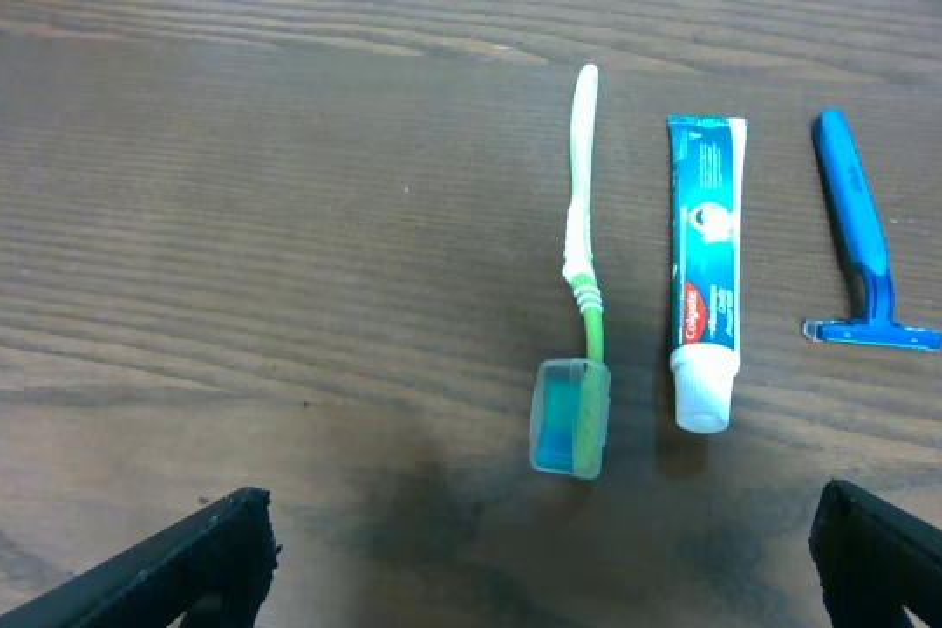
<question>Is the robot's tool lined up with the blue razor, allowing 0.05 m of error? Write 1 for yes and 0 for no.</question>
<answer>0</answer>
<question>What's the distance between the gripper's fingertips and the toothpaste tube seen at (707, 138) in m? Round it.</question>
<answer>0.19 m.</answer>
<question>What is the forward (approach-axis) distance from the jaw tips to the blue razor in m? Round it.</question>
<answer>0.10 m.</answer>
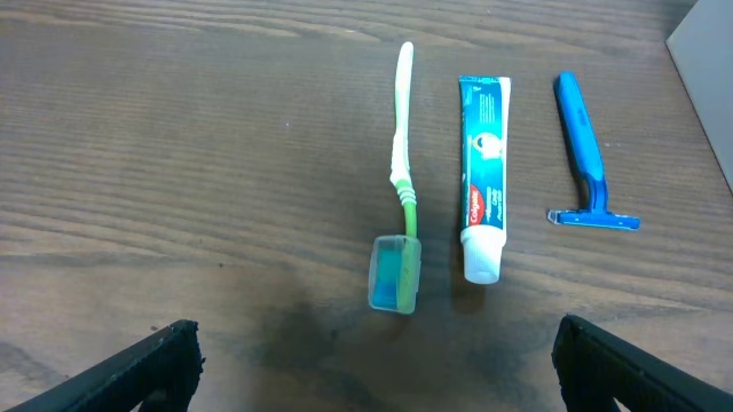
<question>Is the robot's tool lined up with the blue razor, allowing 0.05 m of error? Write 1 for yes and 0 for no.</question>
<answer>0</answer>
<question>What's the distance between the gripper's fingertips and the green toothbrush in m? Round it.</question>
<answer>0.09 m.</answer>
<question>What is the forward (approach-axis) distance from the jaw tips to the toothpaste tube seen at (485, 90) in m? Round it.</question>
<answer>0.17 m.</answer>
